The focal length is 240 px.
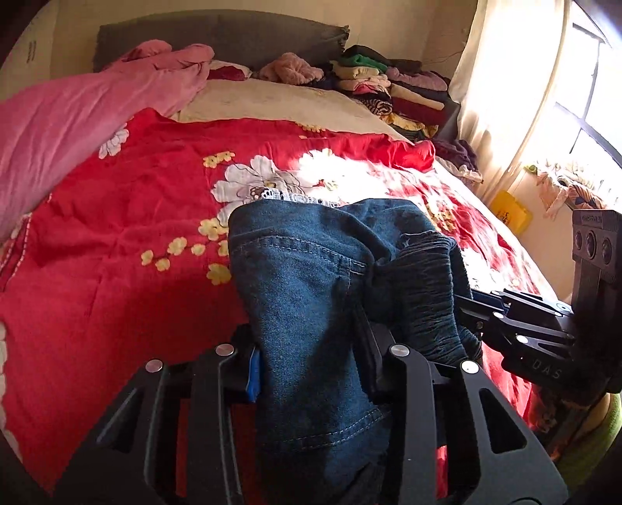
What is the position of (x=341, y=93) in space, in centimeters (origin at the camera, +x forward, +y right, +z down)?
(149.7, 23.2, -114.7)

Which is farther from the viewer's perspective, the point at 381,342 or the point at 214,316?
the point at 214,316

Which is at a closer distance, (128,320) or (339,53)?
(128,320)

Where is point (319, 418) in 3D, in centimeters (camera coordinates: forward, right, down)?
(8.3, 0.4, 7.2)

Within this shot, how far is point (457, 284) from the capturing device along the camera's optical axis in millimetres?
132

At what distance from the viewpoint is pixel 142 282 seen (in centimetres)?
17.4

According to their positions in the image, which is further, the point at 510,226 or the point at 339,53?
the point at 339,53

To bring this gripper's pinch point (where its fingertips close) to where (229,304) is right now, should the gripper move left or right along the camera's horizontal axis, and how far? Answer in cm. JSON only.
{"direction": "left", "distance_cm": 6.6}

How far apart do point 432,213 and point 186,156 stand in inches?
16.77

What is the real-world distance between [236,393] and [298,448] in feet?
0.140

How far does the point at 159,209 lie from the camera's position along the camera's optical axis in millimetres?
232

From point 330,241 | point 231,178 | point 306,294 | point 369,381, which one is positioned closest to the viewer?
point 369,381

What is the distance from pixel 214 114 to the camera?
1.924 feet

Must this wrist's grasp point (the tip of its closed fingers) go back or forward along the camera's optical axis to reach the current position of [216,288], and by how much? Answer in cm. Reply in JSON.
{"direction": "forward", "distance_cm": 6.0}

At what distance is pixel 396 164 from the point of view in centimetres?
51.5

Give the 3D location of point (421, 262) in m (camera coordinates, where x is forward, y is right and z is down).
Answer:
(0.120, 0.060, 0.008)

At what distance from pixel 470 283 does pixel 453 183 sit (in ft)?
1.473

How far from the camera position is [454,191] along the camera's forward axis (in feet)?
1.554

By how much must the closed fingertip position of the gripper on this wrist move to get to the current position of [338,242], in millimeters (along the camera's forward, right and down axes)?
(2, 15, -38)

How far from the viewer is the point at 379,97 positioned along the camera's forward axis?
1.395 meters

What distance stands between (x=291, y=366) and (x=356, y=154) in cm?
45.5

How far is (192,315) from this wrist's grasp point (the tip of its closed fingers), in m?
0.102

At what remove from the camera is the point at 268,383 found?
8.0cm

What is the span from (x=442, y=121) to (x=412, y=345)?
203.7cm

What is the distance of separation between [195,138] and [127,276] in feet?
1.006

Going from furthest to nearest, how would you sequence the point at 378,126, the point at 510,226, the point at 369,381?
the point at 510,226, the point at 378,126, the point at 369,381

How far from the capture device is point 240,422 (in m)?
0.123
